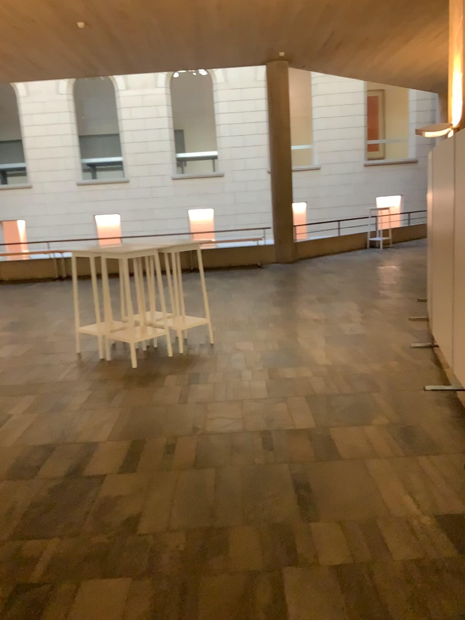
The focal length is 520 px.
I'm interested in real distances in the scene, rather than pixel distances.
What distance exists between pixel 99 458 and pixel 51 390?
1.51 m

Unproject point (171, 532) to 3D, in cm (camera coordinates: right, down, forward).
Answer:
(-28, 110, 247)

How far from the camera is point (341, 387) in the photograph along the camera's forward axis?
4.21 m

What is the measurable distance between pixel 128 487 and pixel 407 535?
4.86 ft

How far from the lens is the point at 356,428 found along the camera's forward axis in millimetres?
3457

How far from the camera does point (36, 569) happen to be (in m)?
2.28

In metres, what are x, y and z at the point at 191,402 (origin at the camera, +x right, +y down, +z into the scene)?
(-0.32, 0.78, 4.10)

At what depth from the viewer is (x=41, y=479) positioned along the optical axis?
3043 millimetres

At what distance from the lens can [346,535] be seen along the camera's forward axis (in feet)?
7.79

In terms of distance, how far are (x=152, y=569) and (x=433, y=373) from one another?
2984 mm

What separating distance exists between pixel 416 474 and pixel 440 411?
0.90 m

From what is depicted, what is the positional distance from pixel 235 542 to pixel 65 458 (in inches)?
55.6

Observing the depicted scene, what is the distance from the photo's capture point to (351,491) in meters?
2.72

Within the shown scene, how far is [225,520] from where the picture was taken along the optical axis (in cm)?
254

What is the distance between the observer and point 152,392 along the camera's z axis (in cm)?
436

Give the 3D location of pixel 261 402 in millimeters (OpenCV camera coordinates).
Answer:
(234, 769, 4023)

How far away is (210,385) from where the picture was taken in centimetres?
446
